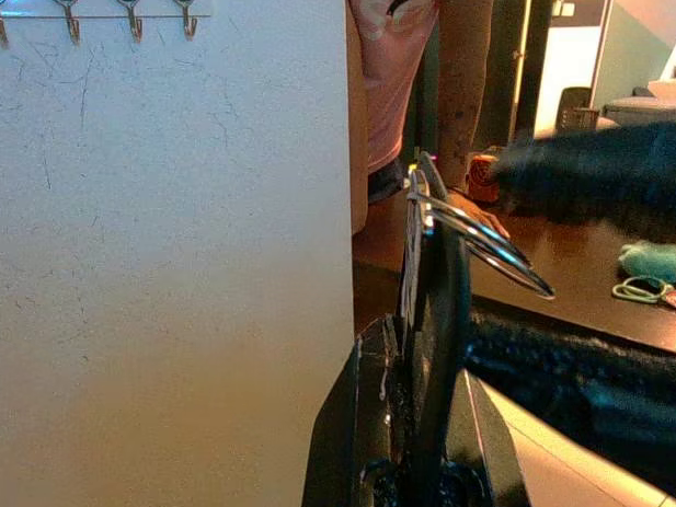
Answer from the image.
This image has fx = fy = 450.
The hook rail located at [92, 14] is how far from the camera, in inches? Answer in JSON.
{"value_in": 12.1}
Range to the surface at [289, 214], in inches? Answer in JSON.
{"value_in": 18.7}
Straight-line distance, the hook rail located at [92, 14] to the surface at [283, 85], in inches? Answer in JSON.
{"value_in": 6.4}
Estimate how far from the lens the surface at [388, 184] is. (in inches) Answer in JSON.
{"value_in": 35.1}
